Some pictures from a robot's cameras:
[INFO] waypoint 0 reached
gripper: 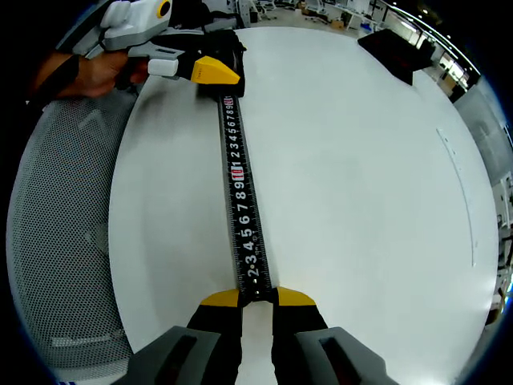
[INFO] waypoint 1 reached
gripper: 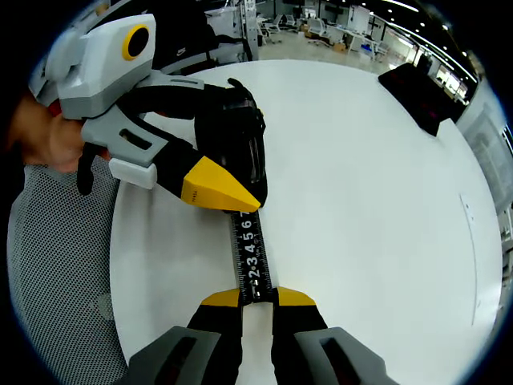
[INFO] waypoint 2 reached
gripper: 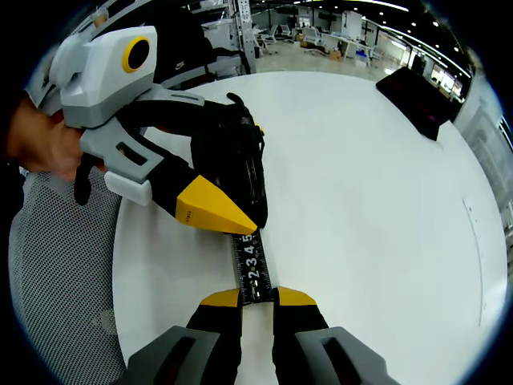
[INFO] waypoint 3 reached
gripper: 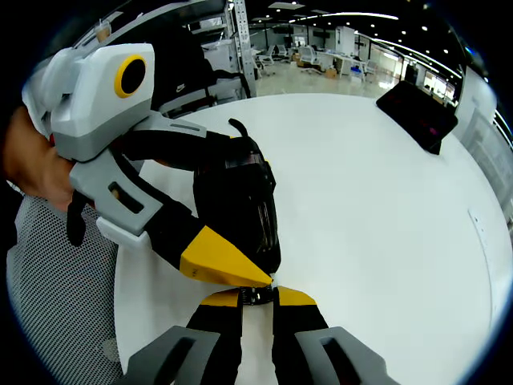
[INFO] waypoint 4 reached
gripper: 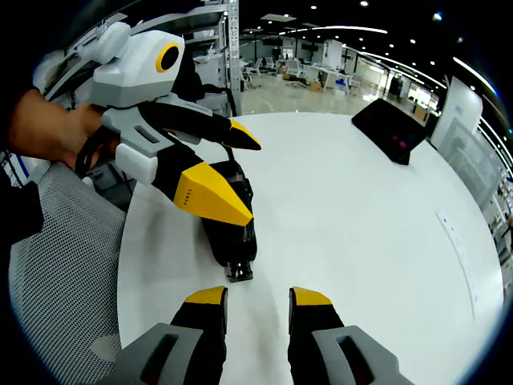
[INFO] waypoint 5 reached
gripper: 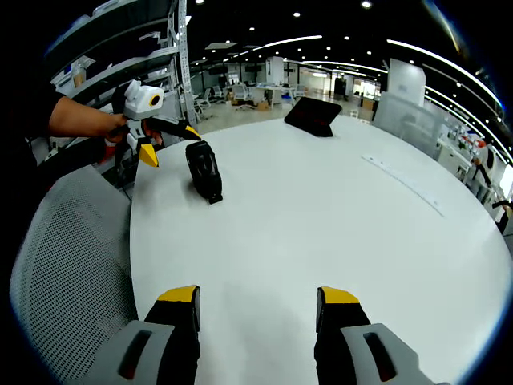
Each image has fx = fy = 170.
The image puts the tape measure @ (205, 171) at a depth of 26.6 centimetres.
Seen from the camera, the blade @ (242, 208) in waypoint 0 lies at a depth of 12.0 centimetres.
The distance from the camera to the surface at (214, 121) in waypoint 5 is 331.1 centimetres.
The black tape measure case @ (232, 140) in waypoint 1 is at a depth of 9.8 centimetres.
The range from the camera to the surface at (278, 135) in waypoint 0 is 16.0 centimetres.
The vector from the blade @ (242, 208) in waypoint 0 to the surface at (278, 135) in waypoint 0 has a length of 8.9 centimetres.
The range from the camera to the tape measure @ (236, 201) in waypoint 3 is 8.8 centimetres.
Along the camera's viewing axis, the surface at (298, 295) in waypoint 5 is 15.9 centimetres out.
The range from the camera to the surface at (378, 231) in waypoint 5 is 21.4 centimetres.
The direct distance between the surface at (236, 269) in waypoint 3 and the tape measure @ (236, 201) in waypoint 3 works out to 3.5 centimetres.
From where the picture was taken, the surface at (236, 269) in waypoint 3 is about 7.8 centimetres away.
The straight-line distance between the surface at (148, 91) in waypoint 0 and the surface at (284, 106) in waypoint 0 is 25.1 centimetres.
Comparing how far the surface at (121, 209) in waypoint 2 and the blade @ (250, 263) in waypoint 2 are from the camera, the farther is the surface at (121, 209) in waypoint 2.
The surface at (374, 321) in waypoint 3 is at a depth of 9.3 centimetres.
